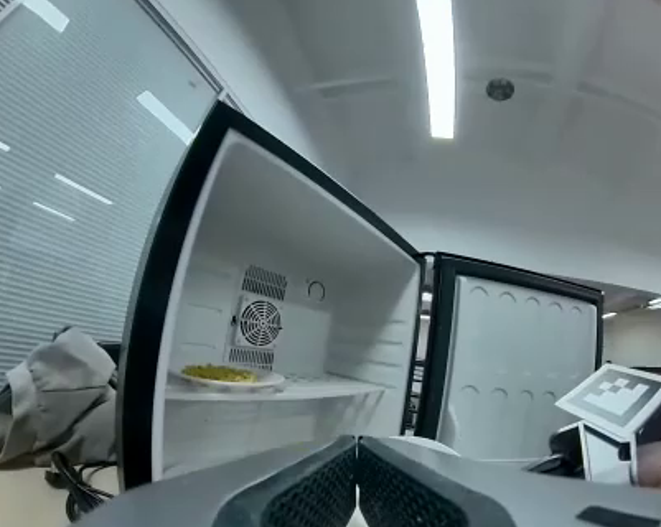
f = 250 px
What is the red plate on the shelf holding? The plate is white, not red, and it holds some yellow-green food or bits.
Distance from the open fridge at (304, 264) to the spot at (218, 422)? around 332 millimeters
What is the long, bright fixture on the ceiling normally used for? Lighting the room.
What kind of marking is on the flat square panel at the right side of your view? It has a blocky, checkered pattern of white squares on a grey background.
